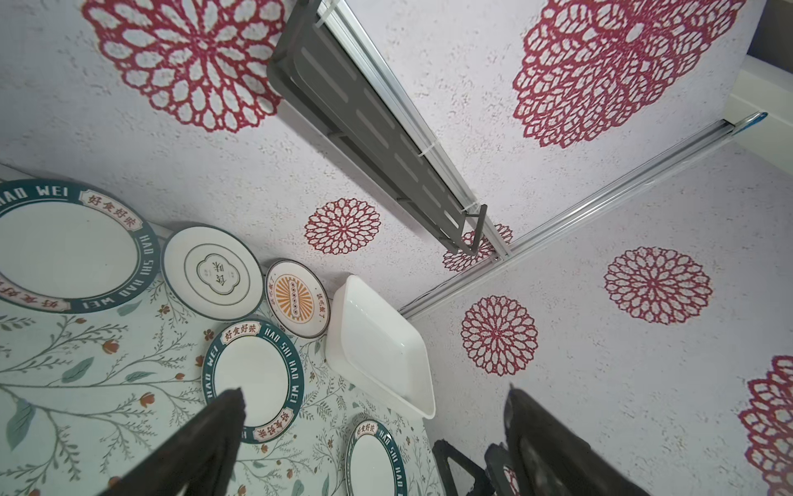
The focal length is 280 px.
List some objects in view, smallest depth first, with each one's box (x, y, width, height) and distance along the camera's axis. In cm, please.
1. white plate: [0, 179, 159, 134]; 35.0 cm
2. white plate: [202, 319, 102, 125]; 47.8 cm
3. white plate: [162, 226, 101, 95]; 48.8 cm
4. white plate: [346, 420, 62, 76]; 56.2 cm
5. white plate: [265, 260, 65, 79]; 62.4 cm

